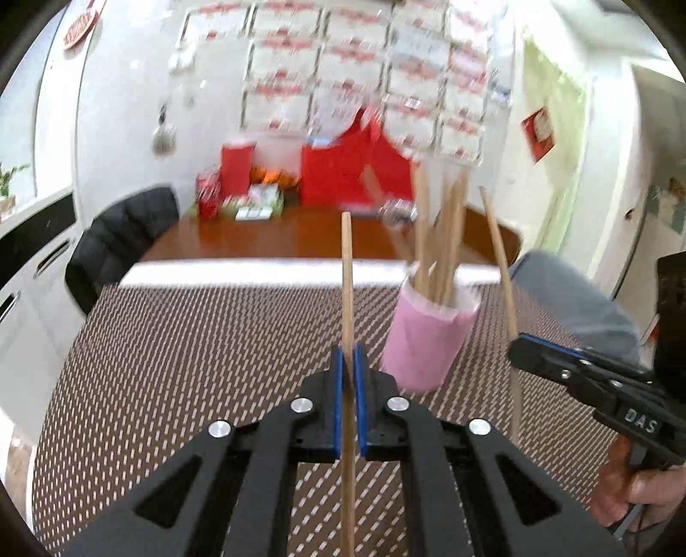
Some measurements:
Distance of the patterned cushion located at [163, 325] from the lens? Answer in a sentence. I don't see any patterned cushion in this image.
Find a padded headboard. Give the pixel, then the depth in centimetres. I can't spot any padded headboard.
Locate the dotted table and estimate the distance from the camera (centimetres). [172, 343], 26.9 cm
